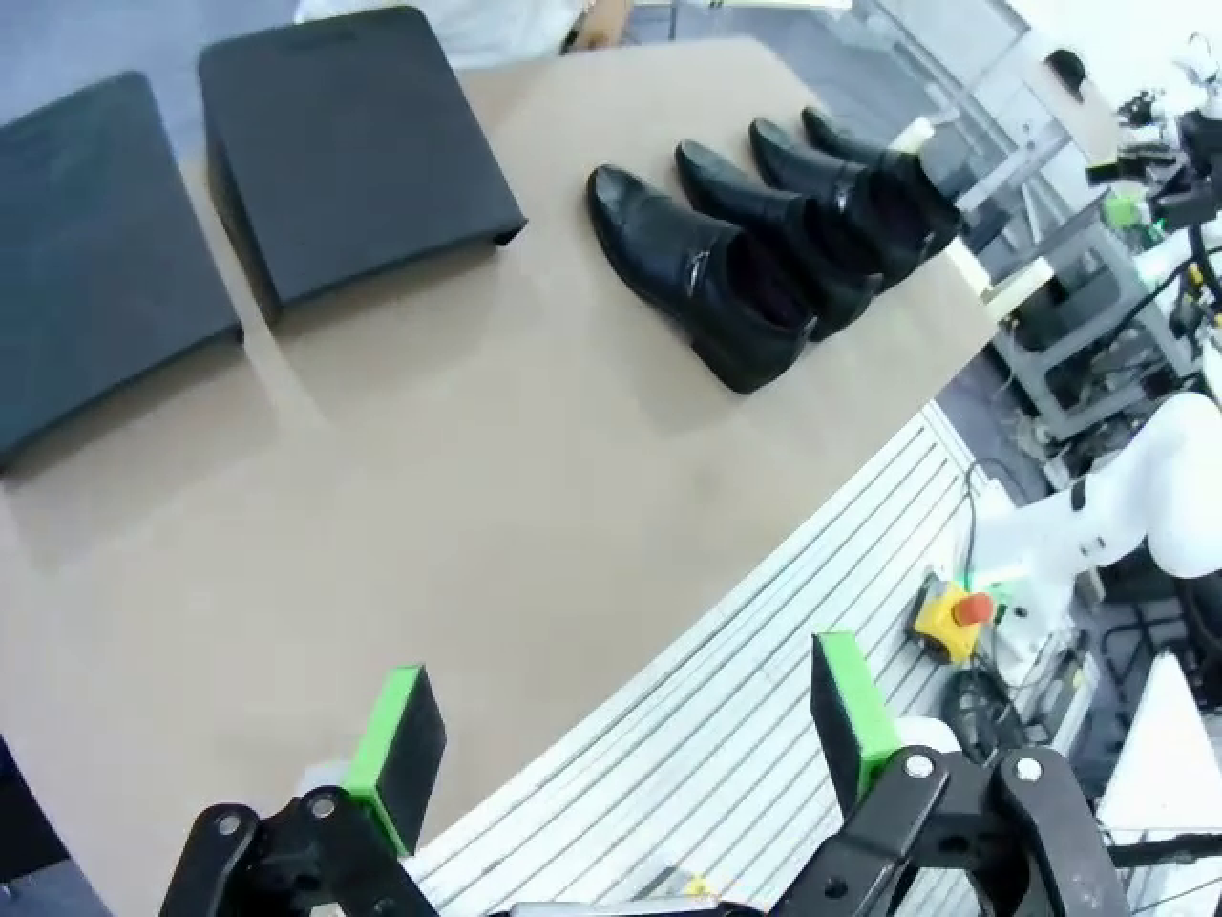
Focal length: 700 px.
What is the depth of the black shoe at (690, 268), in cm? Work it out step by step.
Actual size ≈ 10.2 cm
Edge pixels: (655, 304), (734, 226)
Size in pixels = √((734 − 655)² + (304 − 226)²) = 111 px
Depth = focal length × actual size / size in pixels = 700 × 10.2 / 111 = 64.3 cm
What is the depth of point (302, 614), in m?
0.432
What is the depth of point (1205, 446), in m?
0.556
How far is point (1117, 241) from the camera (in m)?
1.854
